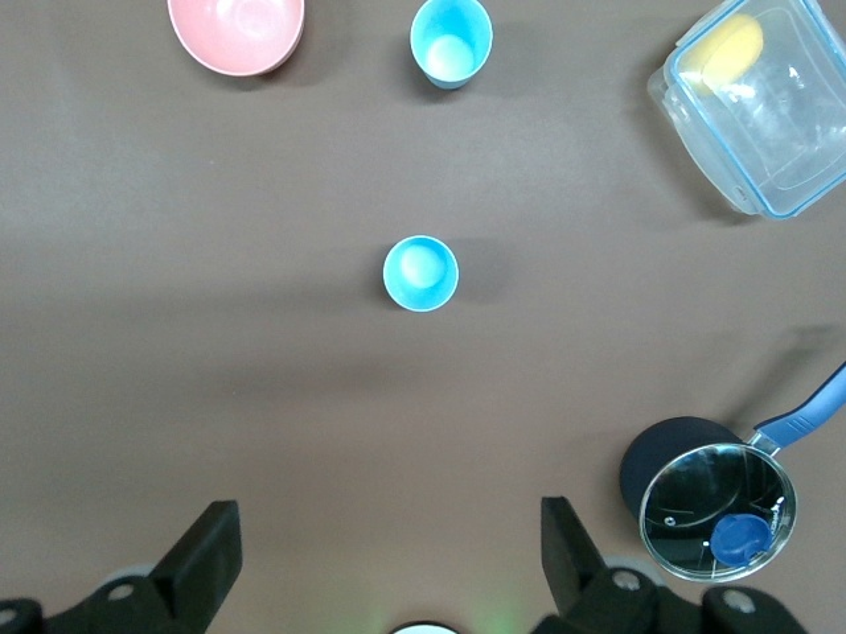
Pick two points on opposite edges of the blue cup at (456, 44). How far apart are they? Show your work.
Actual size ~ 8.0 cm
Opposite edges: (411, 44), (491, 44)
Size in the image = 491 - 411 = 80 px
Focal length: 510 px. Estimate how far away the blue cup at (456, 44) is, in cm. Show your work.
Distance = focal length * actual size / size in the image = 510 * 8.0 / 80 = 51.0 cm
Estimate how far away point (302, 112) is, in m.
0.564
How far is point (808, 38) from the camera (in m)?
0.497
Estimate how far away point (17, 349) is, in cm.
63.1
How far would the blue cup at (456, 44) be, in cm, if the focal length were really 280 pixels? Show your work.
Distance = focal length * actual size / size in the image = 280 * 8.0 / 80 = 28.0 cm
